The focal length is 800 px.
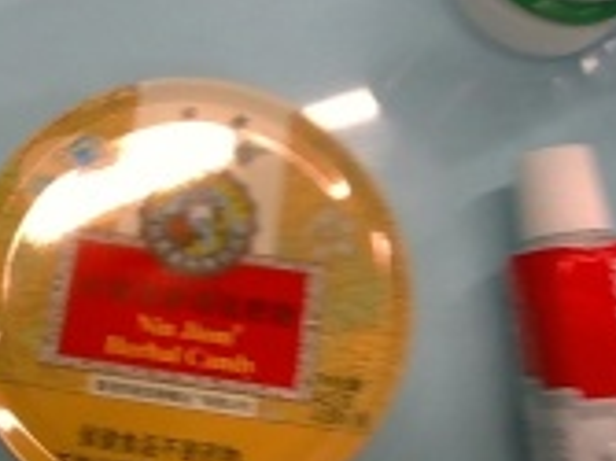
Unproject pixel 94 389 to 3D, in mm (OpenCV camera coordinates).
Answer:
(-32, 23, 115)

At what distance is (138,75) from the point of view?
0.154 metres

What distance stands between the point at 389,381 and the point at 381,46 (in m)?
0.073

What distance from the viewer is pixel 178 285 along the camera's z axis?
12.1cm

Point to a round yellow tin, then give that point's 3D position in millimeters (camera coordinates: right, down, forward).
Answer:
(186, 296), at (-19, 10, 121)

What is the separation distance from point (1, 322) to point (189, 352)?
0.028m

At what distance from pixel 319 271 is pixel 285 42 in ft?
0.186

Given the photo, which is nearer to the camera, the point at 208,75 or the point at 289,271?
the point at 289,271

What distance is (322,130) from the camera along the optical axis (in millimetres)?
131

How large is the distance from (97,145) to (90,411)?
41mm

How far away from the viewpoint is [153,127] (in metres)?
0.126

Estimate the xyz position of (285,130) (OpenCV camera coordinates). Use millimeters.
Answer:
(-4, -16, 130)

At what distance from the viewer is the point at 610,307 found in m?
0.137

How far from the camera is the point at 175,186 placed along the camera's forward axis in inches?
4.90

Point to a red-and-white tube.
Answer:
(599, 407)

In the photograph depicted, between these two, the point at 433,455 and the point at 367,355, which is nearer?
the point at 367,355

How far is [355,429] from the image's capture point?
121 millimetres

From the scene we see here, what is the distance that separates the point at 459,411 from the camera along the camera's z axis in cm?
14.8
